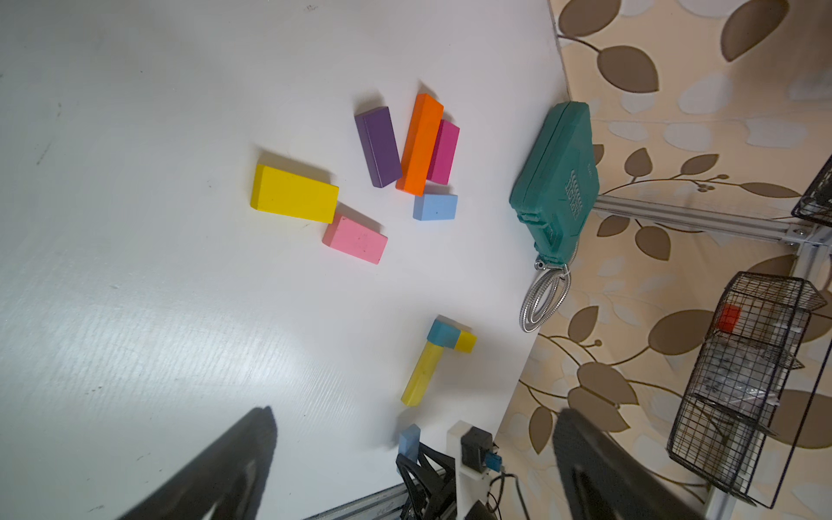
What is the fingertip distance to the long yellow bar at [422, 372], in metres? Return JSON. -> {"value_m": 0.330}
